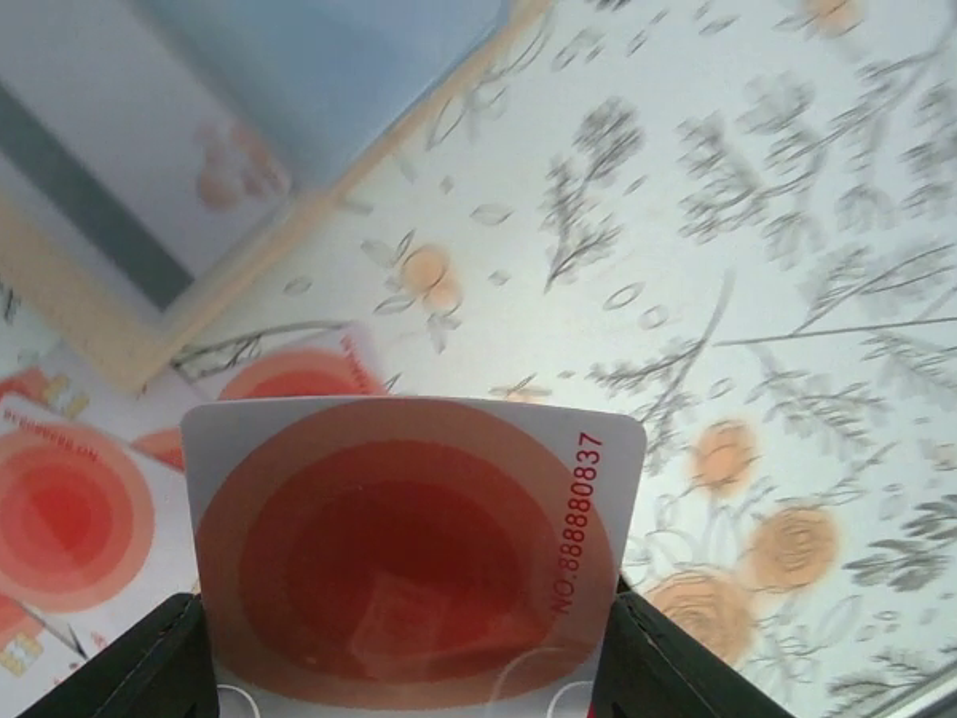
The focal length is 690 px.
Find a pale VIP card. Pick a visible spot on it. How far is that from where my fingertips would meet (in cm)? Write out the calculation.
Where the fingertips would meet: at (408, 631), depth ≈ 9.5 cm
Pale VIP card: at (413, 522), depth ≈ 8.6 cm
Ahead = object depth - fingertip depth = 8.6 - 9.5 = -0.9 cm
Right of the fingertips ≈ 0.0 cm
Down from the fingertips ≈ -1.7 cm
Distance = sqrt(ahead^2 + right^2 + down^2) = sqrt((-0.9)^2 + 0.0^2 + (-1.7)^2) = 1.9 cm
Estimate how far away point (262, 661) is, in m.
0.094
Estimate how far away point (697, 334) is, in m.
0.204
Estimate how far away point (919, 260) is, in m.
0.207
